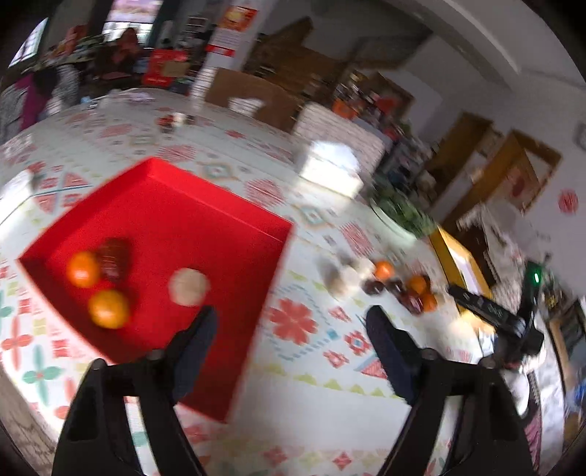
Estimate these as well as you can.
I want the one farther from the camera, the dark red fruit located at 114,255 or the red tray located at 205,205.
red tray
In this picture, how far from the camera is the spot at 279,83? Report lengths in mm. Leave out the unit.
2950
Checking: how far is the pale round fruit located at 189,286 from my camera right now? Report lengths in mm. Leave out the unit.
182
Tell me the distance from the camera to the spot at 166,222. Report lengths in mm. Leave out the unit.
236
